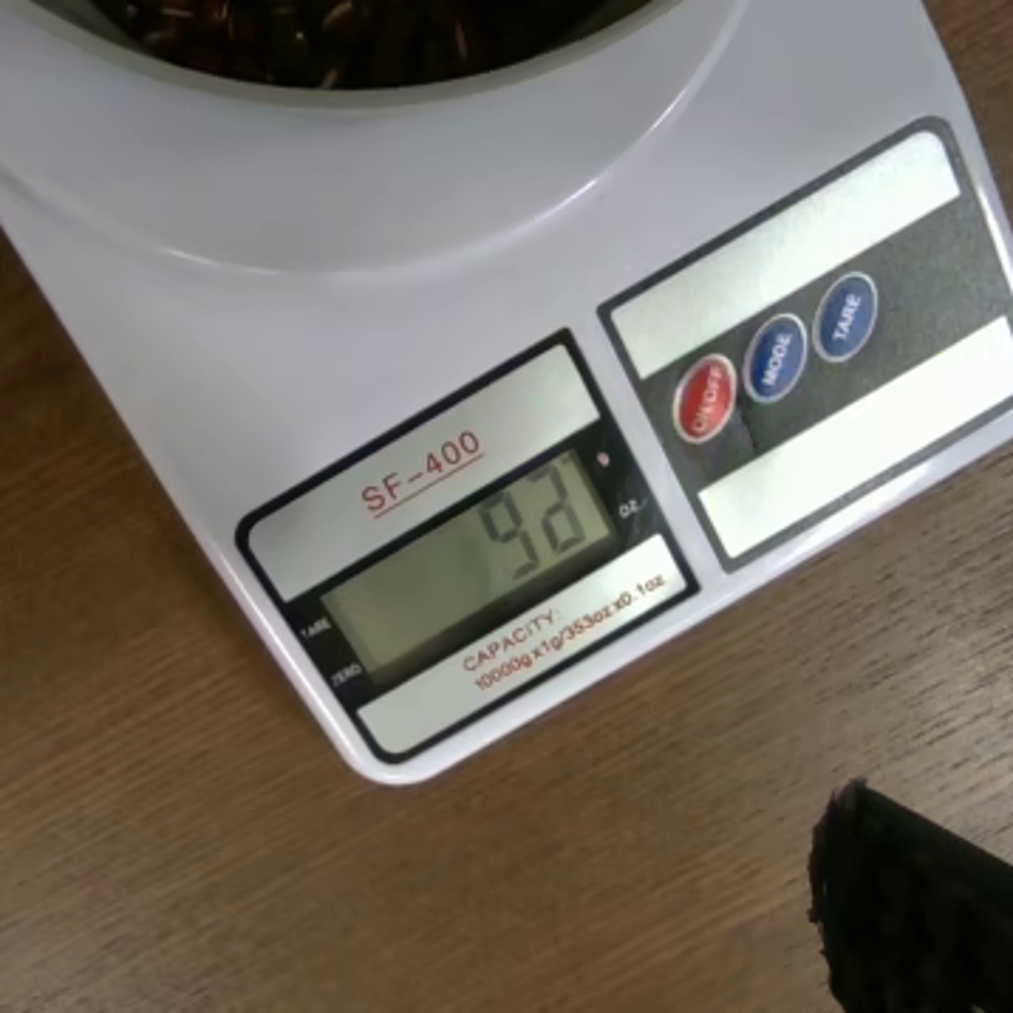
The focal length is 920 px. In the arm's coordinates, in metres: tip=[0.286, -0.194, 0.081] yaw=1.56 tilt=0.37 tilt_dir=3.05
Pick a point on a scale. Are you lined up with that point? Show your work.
Scale: at (468, 547)
Where the gripper would land: (383, 656)
Gap right in the picture ~ 0.016 m
Gap up in the picture ~ 0.020 m
Picture right, in the arm's axes = (cos(yaw), sin(yaw)) = (cos(1.56), sin(1.56)) = (0.011, 1.000)
Picture up, in the arm's axes = (-sin(yaw), cos(yaw)) = (-1.000, 0.011)
Move = gap right * picture right + gap up * picture up = 0.016 * (0.011, 1.000) + 0.020 * (-1.000, 0.011) = (-0.020, 0.016) m
Target = tip + move = (0.286, -0.194) + (-0.020, 0.016) = (0.266, -0.178) m
Distance to move = sqrt((-0.020)**2 + 0.016**2) = 0.026 m
Lined up (within 0.02 m)? 0.026 >= 0.02, so no
